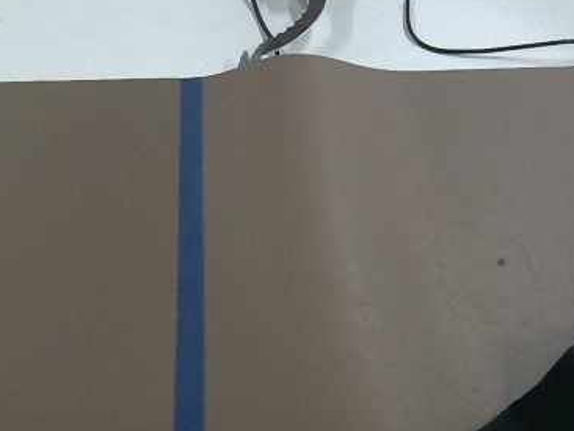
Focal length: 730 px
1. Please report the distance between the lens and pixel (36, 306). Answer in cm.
It's 26.6 cm away.
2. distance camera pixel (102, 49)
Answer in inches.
I'd estimate 20.6 in.
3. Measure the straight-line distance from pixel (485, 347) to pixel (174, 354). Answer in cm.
That's roughly 11.1 cm.
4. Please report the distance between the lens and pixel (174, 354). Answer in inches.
Somewhere near 10.0 in.
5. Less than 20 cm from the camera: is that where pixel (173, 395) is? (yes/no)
no
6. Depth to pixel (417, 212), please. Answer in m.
Depth: 0.299 m.
